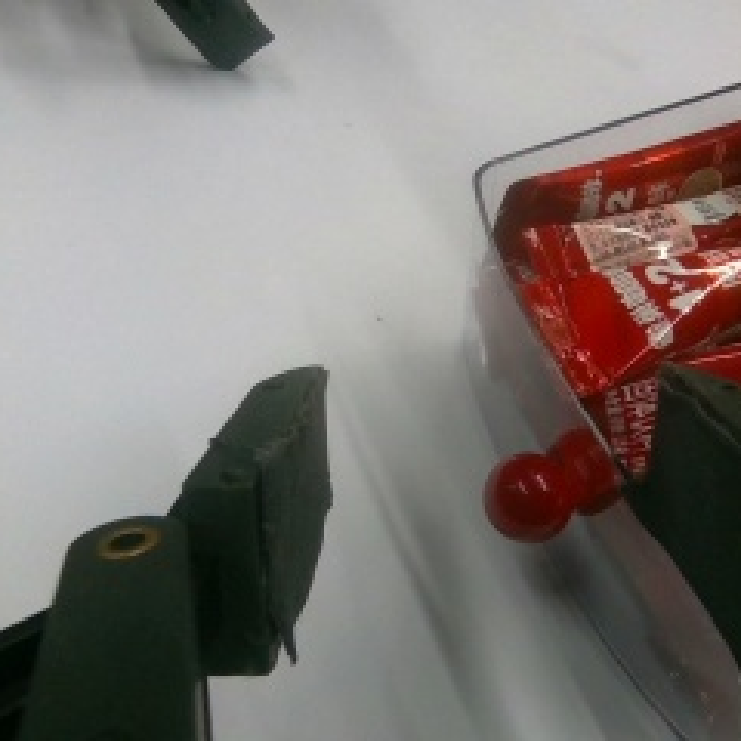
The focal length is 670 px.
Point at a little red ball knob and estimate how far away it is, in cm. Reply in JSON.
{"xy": [526, 489], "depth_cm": 10.7}
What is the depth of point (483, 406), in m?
0.180
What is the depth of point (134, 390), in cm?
15.9
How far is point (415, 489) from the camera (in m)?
0.161
